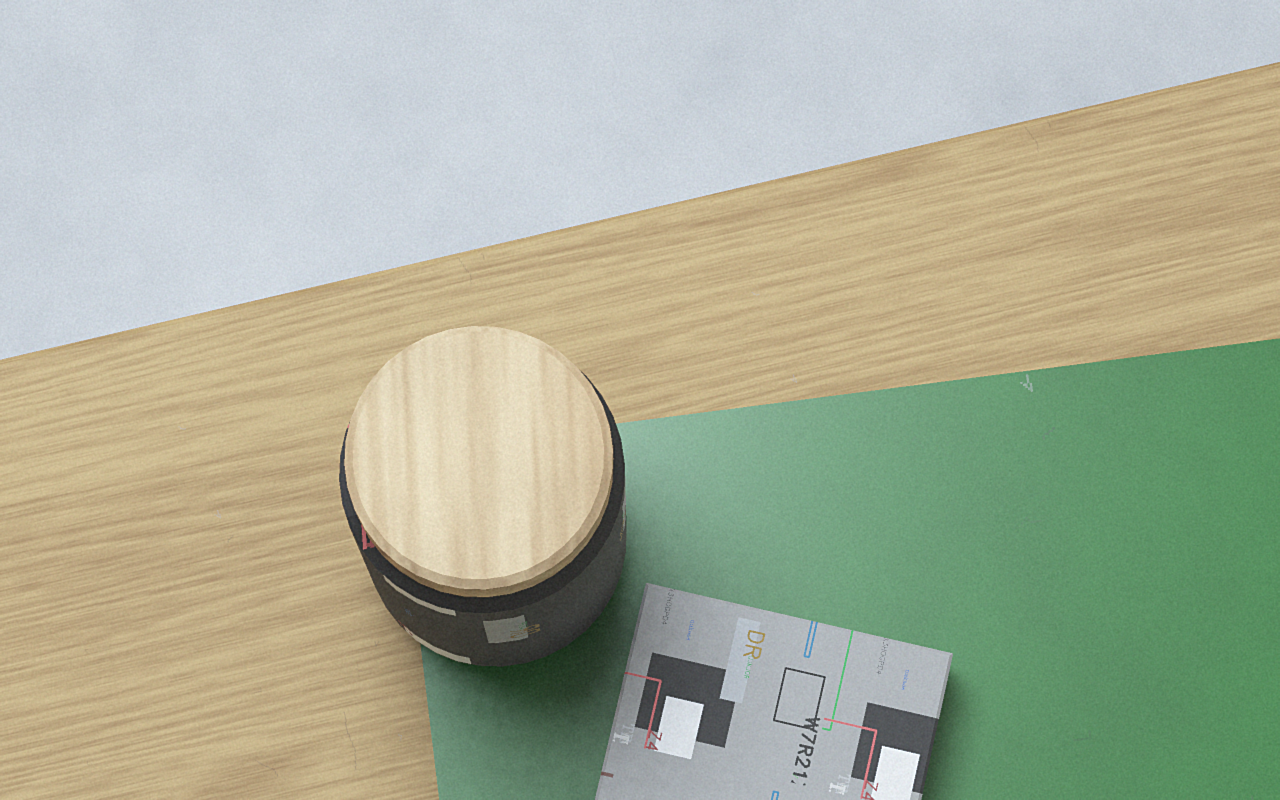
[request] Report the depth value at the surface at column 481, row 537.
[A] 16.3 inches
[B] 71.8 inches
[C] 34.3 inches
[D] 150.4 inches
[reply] C
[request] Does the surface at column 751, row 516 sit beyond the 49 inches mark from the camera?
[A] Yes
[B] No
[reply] B
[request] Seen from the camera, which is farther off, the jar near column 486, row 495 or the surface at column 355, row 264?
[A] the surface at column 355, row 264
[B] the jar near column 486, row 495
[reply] A
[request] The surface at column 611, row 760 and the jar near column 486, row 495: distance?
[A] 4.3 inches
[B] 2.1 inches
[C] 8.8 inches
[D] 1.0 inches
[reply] A
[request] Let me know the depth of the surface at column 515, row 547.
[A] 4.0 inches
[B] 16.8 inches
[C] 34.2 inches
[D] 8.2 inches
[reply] C
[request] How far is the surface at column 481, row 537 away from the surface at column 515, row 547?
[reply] 0.3 inches
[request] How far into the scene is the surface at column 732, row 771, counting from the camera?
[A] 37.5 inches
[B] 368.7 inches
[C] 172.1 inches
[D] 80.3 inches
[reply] A
